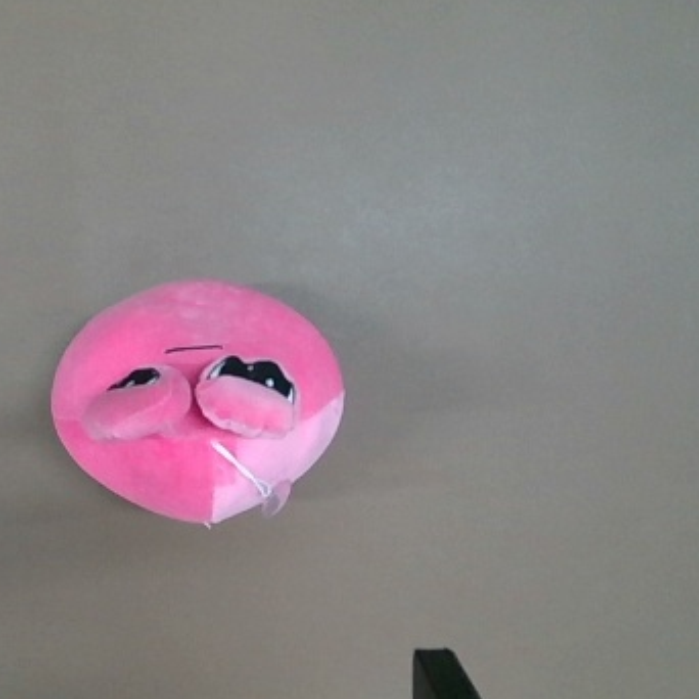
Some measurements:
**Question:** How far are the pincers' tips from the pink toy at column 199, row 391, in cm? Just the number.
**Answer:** 26.7

